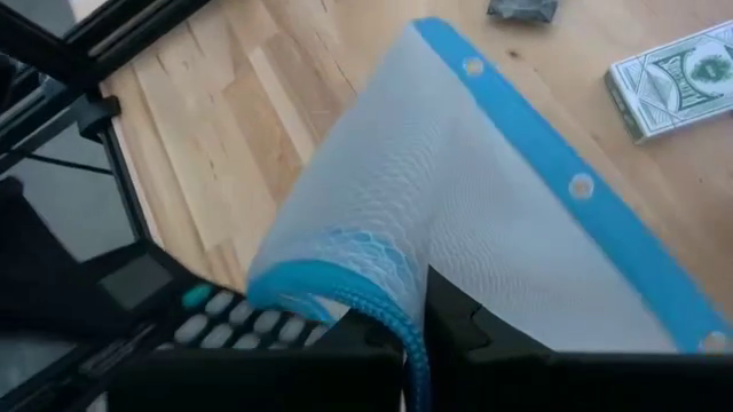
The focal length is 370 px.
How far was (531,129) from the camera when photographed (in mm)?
310

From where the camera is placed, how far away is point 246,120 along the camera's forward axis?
15.29 inches

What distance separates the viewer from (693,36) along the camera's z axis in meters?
0.279

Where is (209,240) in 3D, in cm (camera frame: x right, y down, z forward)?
(-16.0, 3.2, 37.2)

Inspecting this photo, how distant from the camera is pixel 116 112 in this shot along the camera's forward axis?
0.433 m

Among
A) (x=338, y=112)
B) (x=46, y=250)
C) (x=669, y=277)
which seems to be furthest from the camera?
(x=338, y=112)

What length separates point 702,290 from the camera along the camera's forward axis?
261 millimetres

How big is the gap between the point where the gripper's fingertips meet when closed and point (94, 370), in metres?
0.139

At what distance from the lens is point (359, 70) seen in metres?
0.366

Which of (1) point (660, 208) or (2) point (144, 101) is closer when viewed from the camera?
(1) point (660, 208)

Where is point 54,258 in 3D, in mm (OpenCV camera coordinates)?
(-139, 22, 163)

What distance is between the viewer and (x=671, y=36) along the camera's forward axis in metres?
0.300

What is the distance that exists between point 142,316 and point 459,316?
16.5 cm

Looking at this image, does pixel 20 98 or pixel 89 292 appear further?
pixel 20 98

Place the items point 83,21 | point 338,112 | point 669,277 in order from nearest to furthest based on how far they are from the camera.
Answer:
point 669,277 < point 338,112 < point 83,21

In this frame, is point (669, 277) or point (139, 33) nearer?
point (669, 277)

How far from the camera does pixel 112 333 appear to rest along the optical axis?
163 mm

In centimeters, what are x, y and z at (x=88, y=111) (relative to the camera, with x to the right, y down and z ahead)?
(-33.4, -11.6, 44.0)

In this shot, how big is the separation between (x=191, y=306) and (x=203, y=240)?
0.202 meters

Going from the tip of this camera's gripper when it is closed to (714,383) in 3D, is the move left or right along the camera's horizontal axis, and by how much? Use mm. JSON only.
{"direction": "right", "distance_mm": 23}

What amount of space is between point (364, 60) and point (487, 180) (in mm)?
173

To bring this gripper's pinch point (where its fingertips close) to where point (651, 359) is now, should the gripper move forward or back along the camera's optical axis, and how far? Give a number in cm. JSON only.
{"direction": "back", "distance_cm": 7.4}

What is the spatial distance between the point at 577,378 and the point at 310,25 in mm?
420

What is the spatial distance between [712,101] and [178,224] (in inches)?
18.62

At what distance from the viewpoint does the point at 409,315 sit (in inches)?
2.84

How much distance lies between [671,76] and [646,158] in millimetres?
63

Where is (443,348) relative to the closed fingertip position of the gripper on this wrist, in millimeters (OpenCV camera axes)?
(3, 7, -41)
